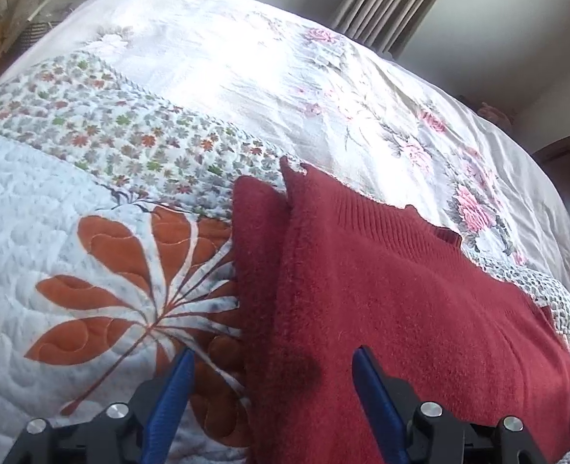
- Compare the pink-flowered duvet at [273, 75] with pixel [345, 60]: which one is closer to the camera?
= pink-flowered duvet at [273, 75]
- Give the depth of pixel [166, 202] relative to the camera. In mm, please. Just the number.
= 207
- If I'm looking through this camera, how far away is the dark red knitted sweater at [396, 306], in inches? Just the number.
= 7.3
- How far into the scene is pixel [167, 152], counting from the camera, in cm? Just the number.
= 23.9
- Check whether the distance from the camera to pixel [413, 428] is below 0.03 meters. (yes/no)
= No
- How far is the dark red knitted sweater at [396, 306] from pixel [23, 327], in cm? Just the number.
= 21.5
